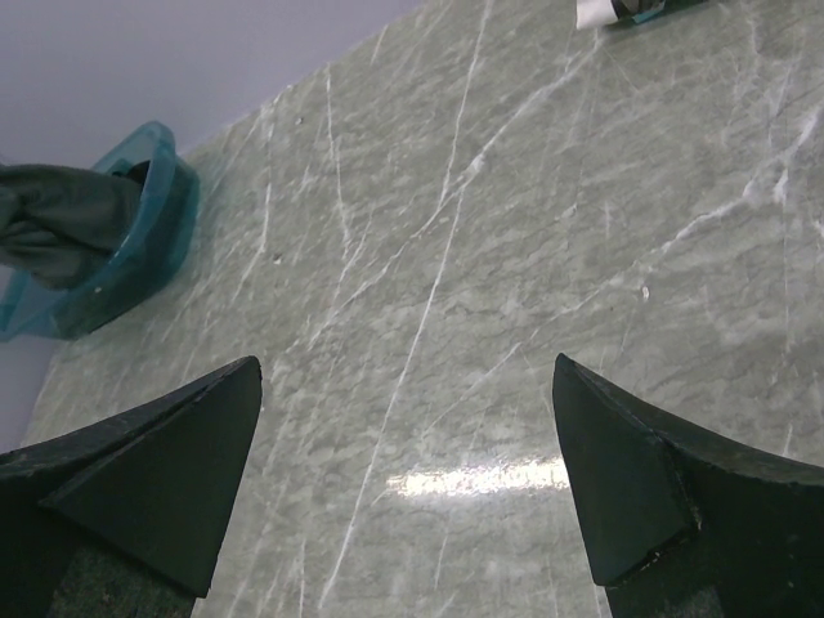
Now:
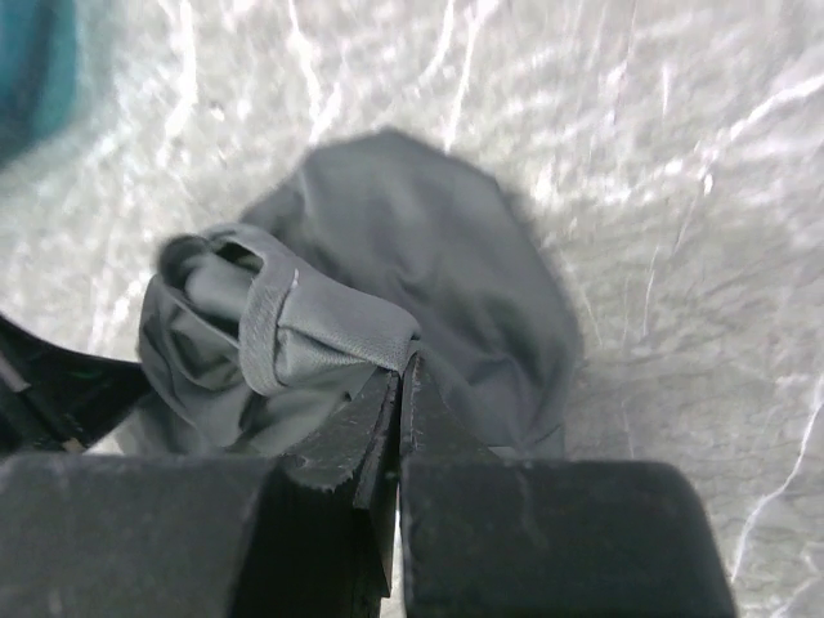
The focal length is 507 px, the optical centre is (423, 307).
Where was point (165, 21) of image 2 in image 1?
[255, 201]
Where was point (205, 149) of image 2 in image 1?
[265, 289]
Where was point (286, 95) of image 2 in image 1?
[327, 246]
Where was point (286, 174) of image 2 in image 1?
[319, 304]
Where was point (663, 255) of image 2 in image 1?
[610, 356]
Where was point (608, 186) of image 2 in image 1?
[563, 300]
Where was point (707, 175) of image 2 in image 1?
[644, 287]
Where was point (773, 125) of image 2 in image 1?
[695, 243]
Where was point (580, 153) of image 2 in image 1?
[540, 275]
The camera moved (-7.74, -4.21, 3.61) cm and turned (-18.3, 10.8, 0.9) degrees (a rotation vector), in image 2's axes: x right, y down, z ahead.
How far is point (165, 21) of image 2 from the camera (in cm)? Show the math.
Same point in image 1: (255, 201)
Lens distortion: small
With the camera's turn undone = (255, 201) rotated by (18.3, -10.8, -0.9) degrees = (103, -4)
Shift in x = 103 - 165 = -62 px
Pixels from centre = 103 - 423 = -320 px
Depth = (focal length · move right - pixels from centre · move ahead) / shift = (507 · (-7.74) - (-320) · 3.61) / (-62) = (-3924.18 - (-1155.2)) / (-62) = -2768.98 / (-62) = 44.7 cm
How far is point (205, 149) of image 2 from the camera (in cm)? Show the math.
Same point in image 1: (265, 289)
Lens distortion: small
With the camera's turn undone = (265, 289) rotated by (18.3, -10.8, -0.9) degrees = (134, 113)
Shift in x = 134 - 205 = -71 px
Pixels from centre = 134 - 423 = -289 px
Depth = (focal length · move right - pixels from centre · move ahead) / shift = (507 · (-7.74) - (-289) · 3.61) / (-71) = (-3924.18 - (-1043.29)) / (-71) = -2880.89 / (-71) = 40.6 cm
